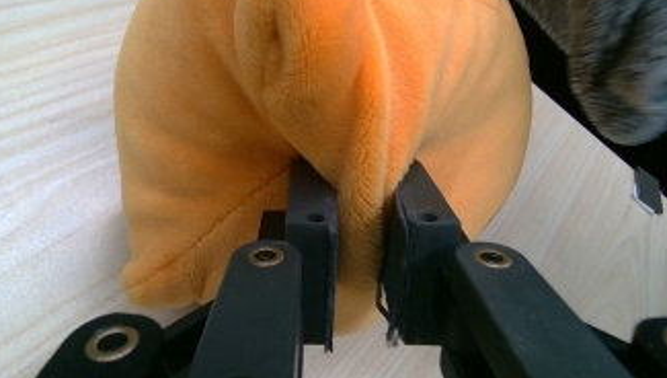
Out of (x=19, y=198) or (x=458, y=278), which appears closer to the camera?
(x=458, y=278)

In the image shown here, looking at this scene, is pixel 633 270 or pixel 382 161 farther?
pixel 633 270

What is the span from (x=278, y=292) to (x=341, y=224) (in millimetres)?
29

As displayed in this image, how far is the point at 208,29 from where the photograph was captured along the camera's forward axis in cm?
8.3

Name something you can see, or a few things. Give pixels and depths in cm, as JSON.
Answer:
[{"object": "orange plush", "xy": [331, 85], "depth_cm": 7.8}]

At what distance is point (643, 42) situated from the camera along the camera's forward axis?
0.395ft

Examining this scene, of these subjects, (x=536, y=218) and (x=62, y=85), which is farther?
(x=536, y=218)

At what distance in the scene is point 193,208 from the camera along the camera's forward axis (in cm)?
10.2

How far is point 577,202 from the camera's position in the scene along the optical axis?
12.13 inches

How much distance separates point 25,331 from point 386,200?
0.116 metres

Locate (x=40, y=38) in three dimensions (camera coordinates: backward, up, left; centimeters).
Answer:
(-18.9, 6.7, 13.1)

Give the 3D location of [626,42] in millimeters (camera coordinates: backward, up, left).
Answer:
(-122, 40, -80)

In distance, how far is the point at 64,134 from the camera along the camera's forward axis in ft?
0.555

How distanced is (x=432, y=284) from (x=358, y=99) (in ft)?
0.116

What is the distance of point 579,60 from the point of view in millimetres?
134

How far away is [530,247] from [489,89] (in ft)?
0.581

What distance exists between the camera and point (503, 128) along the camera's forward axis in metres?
0.122

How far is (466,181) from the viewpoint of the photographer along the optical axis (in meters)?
0.120
